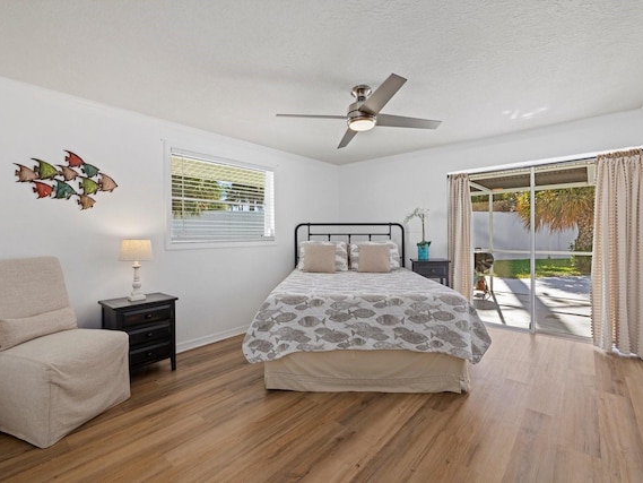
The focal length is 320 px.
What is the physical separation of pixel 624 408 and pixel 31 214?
4.68m

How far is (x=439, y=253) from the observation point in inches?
180

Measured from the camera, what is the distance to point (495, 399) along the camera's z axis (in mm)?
2423

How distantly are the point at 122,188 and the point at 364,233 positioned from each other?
11.4 feet

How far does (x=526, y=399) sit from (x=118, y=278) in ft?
11.9

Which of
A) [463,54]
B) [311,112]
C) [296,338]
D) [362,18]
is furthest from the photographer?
[311,112]

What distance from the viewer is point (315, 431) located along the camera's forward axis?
2074 millimetres

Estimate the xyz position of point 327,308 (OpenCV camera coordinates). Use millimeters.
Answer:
(46, 547, 2639)

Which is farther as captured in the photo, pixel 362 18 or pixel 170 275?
pixel 170 275

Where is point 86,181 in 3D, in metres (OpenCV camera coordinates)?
(-2.09, -0.53, 2.86)

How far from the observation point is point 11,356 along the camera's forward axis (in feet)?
6.61

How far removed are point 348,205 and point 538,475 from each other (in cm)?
435

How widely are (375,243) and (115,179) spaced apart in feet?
9.78

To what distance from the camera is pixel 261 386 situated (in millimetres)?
2696

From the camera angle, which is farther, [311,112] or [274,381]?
[311,112]

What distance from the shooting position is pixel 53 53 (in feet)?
6.94

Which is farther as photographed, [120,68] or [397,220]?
[397,220]

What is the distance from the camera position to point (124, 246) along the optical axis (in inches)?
113

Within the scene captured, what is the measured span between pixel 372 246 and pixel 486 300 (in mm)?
1889

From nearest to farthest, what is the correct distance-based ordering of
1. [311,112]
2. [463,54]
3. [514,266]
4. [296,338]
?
1. [463,54]
2. [296,338]
3. [311,112]
4. [514,266]

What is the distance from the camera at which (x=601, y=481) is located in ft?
5.32

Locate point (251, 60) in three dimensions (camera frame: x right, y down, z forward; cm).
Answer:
(-48, -124, 220)

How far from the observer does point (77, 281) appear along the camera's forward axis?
282 centimetres
